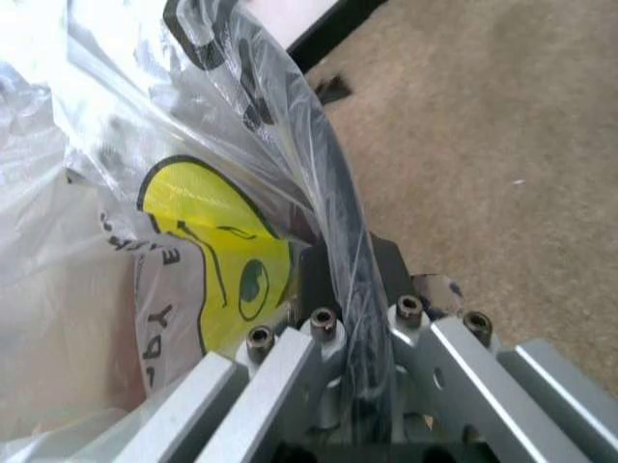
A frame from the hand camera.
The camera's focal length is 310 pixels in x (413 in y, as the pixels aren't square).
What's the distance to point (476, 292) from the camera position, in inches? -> I'd estimate 13.9 in.
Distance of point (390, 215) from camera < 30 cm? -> No
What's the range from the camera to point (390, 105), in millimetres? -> Looks like 467 mm.
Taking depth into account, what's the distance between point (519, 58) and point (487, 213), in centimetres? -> Approximately 15.5 cm.
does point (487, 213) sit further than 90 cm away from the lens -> No
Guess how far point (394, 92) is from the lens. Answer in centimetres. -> Somewhere near 46.7 cm.
